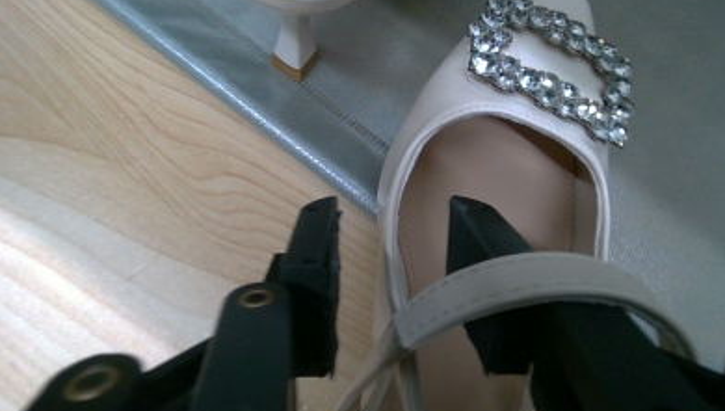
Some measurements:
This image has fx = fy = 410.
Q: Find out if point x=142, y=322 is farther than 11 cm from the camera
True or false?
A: true
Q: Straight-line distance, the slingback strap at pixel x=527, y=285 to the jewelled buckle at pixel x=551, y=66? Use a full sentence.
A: The actual distance between the slingback strap at pixel x=527, y=285 and the jewelled buckle at pixel x=551, y=66 is close to 9.4 cm.
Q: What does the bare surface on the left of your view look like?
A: Light wood with visible grain
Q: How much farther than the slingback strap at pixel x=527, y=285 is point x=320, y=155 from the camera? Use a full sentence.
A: Point x=320, y=155 sits deeper in the scene than the slingback strap at pixel x=527, y=285, by 10.1 cm.
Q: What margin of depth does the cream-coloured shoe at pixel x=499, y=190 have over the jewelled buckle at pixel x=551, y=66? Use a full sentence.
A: Relative to the jewelled buckle at pixel x=551, y=66, the cream-coloured shoe at pixel x=499, y=190 is further back by 3.3 cm.
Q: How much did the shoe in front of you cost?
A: I can't tell what the shoe cost from this photo.
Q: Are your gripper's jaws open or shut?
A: My gripper's jaws are open, with a gap between them.
